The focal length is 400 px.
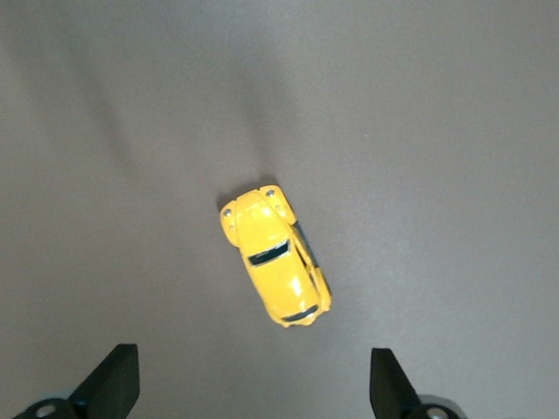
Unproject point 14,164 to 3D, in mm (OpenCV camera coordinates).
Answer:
(-180, -31, 268)

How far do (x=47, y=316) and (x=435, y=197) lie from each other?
0.304 m

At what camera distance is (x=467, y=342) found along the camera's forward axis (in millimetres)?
314

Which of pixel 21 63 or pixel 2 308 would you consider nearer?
pixel 21 63

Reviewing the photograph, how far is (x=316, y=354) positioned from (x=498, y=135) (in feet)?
0.692

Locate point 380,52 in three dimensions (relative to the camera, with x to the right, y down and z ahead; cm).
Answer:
(6.4, -10.0, 25.4)

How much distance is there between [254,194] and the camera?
0.261 m

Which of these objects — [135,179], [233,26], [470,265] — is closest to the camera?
[233,26]

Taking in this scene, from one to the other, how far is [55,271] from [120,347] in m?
0.183

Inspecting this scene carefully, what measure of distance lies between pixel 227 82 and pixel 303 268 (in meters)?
0.130

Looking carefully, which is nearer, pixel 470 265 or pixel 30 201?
pixel 30 201

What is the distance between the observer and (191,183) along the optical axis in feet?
0.902

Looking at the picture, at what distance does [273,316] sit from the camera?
270mm

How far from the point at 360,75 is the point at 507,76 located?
9.7 cm

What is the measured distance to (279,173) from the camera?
0.901ft

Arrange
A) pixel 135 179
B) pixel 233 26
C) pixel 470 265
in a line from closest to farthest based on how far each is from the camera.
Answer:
pixel 233 26, pixel 135 179, pixel 470 265

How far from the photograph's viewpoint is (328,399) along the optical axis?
0.326 metres

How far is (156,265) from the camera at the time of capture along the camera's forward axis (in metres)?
0.290

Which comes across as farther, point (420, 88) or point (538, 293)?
point (538, 293)

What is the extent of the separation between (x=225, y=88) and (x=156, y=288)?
15.4cm

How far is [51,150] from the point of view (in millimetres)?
266

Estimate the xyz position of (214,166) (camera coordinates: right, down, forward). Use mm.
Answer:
(-45, -30, 272)

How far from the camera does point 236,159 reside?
10.67 inches
